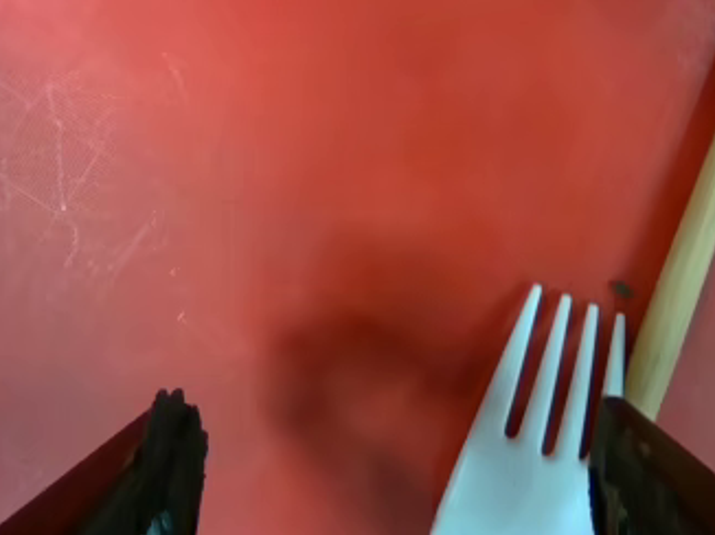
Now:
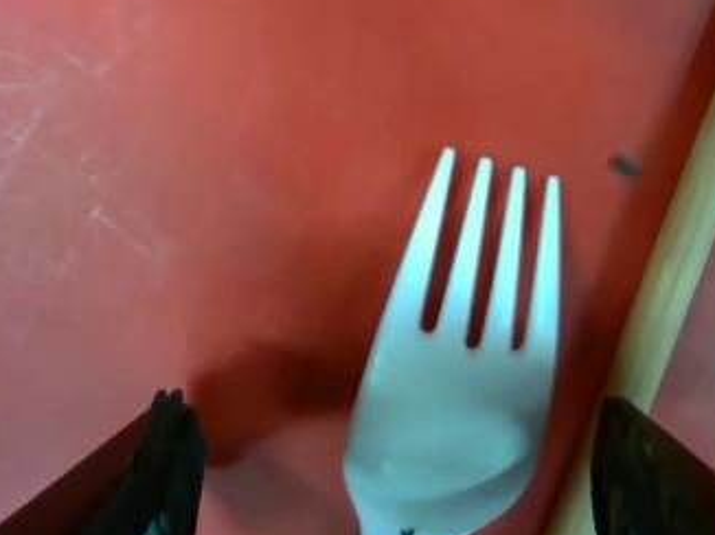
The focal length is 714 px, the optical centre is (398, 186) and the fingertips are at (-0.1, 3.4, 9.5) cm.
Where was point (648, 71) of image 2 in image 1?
[631, 210]
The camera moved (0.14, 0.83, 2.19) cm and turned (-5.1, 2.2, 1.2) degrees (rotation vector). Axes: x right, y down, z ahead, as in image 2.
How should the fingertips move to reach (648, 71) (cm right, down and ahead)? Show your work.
Same point in image 1: (631, 210)
Lens distortion: small
Without the rotation = (631, 210) rotated by (5.1, -2.2, -1.2) degrees = (601, 142)
Shift in y = 142 - 71 = 71 px
Pixels from centre = 142 - 186 = -44 px
Depth = (focal length * move down - pixels from centre * move ahead) / shift = (714 * 0.83 - (-44) * 2.19) / 71 = (592.62 - (-96.36)) / 71 = 688.98 / 71 = 9.7 cm
Right of the camera = (x - centre x) * depth / focal length = (648 - 398) * 9.7 / 714 = 3.4 cm
Down from the camera = (y - centre y) * depth / focal length = (71 - 186) * 9.7 / 714 = -1.6 cm
Offset = (right, down, depth) - fingertips = (3.4, -1.6, 9.7) - (-0.1, 3.4, 9.5) = (3.5, -5.0, 0.2) cm
Would the fingertips close on that exact spot? no
